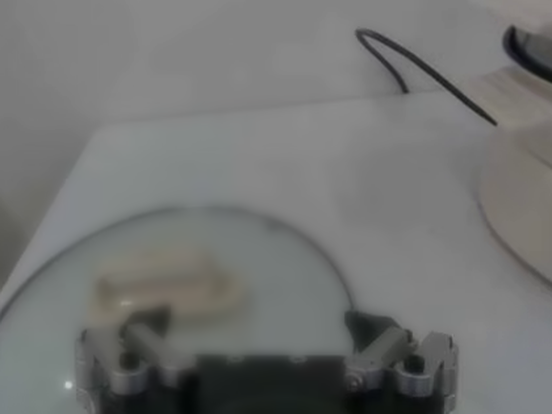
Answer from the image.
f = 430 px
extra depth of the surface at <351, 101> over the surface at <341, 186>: 16.8 centimeters.
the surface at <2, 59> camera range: 54.3 centimeters.
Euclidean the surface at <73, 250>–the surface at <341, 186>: 27.4 centimeters.
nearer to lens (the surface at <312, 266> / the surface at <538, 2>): The surface at <538, 2>.
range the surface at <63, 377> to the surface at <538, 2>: 37.8 centimeters.
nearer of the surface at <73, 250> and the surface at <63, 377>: The surface at <63, 377>.
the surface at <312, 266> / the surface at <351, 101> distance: 34.2 centimeters.
